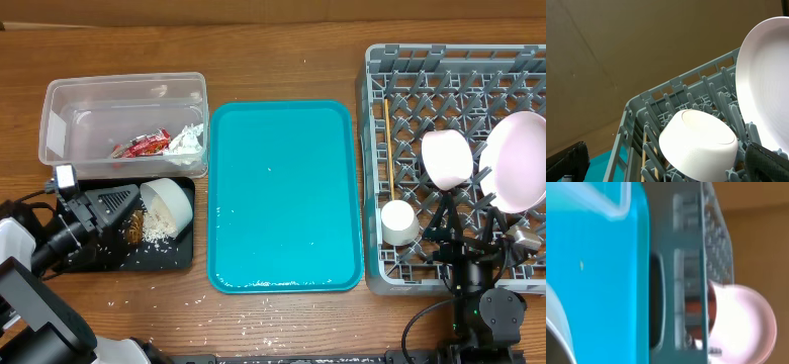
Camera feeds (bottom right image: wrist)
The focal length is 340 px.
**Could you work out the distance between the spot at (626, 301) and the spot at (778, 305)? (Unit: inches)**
29.8 inches

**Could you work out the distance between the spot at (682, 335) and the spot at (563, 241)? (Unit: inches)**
9.8 inches

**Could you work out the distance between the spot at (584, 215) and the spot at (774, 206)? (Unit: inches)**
36.2 inches

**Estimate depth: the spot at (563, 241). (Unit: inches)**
13.3 inches

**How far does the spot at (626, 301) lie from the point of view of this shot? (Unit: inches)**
18.6 inches

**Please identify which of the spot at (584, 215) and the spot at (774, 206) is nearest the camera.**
the spot at (584, 215)

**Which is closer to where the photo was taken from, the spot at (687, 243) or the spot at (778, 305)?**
the spot at (687, 243)

